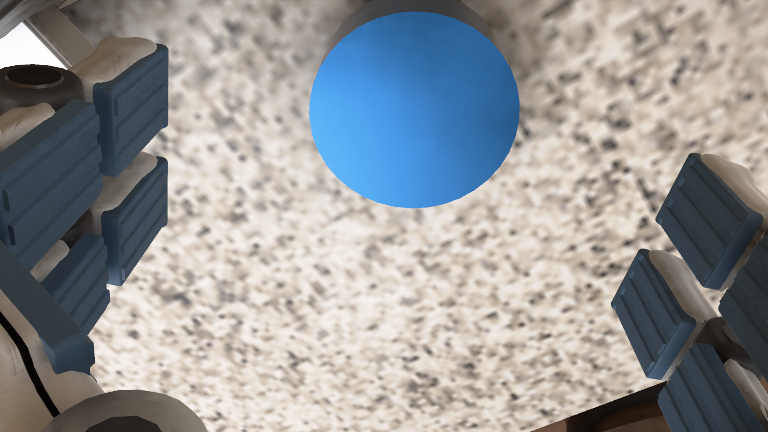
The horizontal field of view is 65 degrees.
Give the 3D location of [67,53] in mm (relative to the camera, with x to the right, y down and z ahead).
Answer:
(-78, -40, 148)

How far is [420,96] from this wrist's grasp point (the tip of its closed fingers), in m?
0.03

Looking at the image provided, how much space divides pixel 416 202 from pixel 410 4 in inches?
2.30

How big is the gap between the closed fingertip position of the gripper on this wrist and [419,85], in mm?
35

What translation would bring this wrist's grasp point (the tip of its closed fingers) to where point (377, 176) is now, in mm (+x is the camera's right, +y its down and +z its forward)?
(-9, -5, 34)

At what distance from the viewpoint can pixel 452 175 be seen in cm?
18.2

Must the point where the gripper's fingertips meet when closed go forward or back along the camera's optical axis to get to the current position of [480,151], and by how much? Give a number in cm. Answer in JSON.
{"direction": "forward", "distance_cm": 2.8}

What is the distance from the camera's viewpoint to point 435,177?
18.2cm

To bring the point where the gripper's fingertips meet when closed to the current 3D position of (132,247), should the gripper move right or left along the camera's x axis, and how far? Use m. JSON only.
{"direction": "left", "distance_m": 0.063}

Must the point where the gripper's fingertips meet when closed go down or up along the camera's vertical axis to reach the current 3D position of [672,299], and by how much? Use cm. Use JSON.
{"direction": "down", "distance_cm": 2.6}

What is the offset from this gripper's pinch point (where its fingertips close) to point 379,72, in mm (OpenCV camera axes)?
(-9, -33, 17)

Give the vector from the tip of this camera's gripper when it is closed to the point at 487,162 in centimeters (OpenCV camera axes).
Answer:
(2.3, -0.9, 3.0)

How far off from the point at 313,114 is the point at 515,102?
0.06m

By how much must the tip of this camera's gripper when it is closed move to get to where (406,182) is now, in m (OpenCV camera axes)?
(-0.001, -0.003, 0.035)

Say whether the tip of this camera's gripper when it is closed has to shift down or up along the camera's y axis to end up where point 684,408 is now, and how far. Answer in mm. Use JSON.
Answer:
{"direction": "down", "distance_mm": 47}

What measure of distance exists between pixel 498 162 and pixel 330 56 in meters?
0.06

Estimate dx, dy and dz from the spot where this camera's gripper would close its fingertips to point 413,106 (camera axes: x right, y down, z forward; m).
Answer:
(0.001, -0.024, 0.022)

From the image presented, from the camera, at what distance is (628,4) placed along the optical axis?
0.18 meters

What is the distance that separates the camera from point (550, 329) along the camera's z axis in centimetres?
24.6

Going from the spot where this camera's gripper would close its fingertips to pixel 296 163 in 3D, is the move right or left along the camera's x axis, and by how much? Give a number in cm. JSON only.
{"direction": "left", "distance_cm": 3.8}
